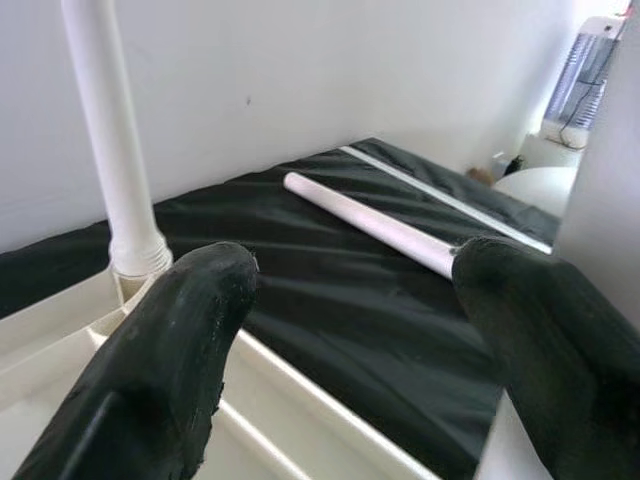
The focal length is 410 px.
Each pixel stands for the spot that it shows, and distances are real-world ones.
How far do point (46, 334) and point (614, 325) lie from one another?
349mm

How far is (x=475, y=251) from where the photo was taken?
9.1cm

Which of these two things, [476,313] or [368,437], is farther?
[368,437]

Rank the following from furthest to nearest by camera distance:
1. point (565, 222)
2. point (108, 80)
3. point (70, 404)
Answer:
point (108, 80), point (565, 222), point (70, 404)

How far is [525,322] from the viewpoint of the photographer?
0.07 m

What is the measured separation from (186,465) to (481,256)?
2.72 inches

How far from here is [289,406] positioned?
0.938ft

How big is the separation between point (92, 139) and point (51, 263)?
0.20 m

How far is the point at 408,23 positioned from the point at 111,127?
0.66 m

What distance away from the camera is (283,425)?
0.27m

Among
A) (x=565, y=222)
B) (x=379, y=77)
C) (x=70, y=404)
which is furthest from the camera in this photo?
(x=379, y=77)

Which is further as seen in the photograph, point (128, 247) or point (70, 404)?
point (128, 247)

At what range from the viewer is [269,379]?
0.998 feet

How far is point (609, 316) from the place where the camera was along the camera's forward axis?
6.4 centimetres

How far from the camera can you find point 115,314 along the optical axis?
31.8cm

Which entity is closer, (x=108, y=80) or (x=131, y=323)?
(x=131, y=323)

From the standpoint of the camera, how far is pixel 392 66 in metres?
0.78

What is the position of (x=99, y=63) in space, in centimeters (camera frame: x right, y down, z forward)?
(-13.9, -10.9, 25.0)

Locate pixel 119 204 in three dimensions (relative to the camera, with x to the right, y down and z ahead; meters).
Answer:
(-0.152, -0.026, 0.301)

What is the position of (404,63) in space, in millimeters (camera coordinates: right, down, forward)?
(156, -342, 786)

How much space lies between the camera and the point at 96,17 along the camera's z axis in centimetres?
23.8

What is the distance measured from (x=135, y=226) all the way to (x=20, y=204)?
0.20m

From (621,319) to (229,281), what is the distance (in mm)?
68
